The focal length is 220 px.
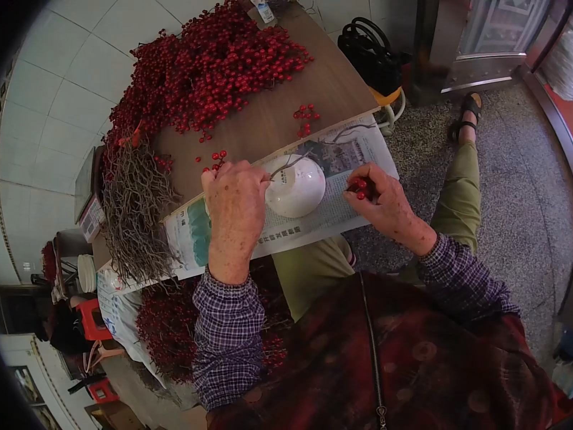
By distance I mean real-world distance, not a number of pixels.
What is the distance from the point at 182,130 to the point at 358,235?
0.698 m

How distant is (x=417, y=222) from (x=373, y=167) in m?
0.104

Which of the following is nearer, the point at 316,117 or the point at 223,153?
the point at 223,153

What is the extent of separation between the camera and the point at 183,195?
471mm

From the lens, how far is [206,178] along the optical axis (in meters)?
0.278

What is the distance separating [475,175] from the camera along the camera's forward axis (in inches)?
18.65

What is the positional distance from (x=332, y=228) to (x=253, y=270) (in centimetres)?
34.3

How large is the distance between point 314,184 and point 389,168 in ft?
0.429

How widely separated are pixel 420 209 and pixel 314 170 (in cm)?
59.9

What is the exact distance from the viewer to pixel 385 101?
60.8cm

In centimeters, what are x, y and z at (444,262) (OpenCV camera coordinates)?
(22.6, 7.0, 25.4)

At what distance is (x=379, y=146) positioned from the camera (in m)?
0.347

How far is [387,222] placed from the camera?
0.277 m

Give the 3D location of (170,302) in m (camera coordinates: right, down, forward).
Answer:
(-0.489, 0.355, 0.774)

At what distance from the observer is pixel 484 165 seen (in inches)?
24.78

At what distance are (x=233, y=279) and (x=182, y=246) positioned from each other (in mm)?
307

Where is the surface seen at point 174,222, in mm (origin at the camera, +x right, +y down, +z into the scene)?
(-290, 18, 513)

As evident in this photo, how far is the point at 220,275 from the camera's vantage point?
0.250 metres

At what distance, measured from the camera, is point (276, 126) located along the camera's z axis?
16.12 inches
